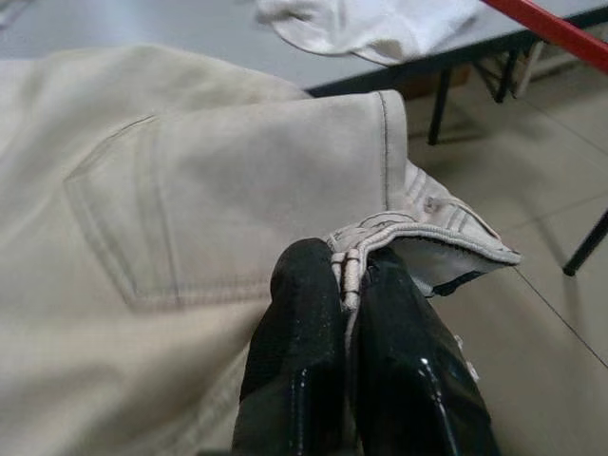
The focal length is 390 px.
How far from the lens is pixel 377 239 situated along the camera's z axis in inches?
3.41

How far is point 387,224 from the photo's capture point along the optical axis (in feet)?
0.301

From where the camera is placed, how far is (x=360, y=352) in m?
0.065

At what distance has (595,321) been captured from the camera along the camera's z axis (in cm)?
83.2

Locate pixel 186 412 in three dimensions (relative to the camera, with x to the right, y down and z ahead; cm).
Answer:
(-3.1, 4.6, 9.6)

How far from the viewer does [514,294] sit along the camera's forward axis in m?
0.860

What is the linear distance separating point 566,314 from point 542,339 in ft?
0.272

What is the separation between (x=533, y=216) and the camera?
3.003 ft

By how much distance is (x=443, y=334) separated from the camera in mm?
63

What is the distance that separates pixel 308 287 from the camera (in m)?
0.069

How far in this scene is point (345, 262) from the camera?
0.079 meters

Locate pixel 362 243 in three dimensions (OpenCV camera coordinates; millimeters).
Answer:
(12, 3, 85)

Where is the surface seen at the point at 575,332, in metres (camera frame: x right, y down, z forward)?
(0.573, 0.219, 0.824)
